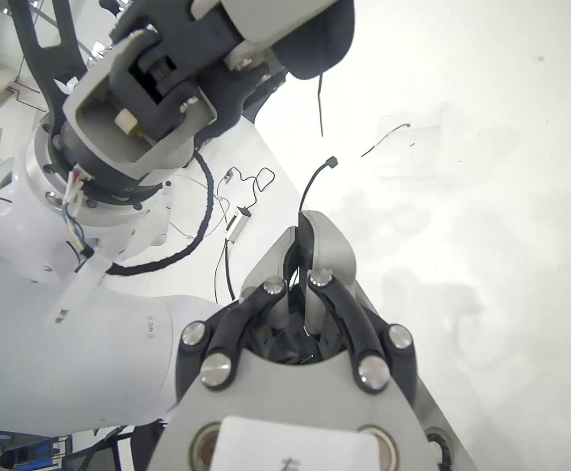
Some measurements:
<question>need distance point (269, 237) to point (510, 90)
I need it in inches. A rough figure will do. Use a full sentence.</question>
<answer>Point (269, 237) and point (510, 90) are 50 in apart.</answer>
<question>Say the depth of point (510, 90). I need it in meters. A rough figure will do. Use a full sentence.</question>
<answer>Point (510, 90) appears at a camera distance of 0.29 m.</answer>
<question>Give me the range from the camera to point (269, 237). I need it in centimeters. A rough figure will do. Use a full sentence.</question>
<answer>Looking through the camera, point (269, 237) is about 143 cm away.</answer>
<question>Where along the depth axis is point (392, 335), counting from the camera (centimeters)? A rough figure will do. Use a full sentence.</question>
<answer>The estimated depth of point (392, 335) from the camera is 7 cm.</answer>
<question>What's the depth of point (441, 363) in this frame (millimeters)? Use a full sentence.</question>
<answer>Point (441, 363) appears at a camera distance of 261 mm.</answer>
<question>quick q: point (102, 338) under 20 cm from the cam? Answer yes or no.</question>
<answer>no</answer>
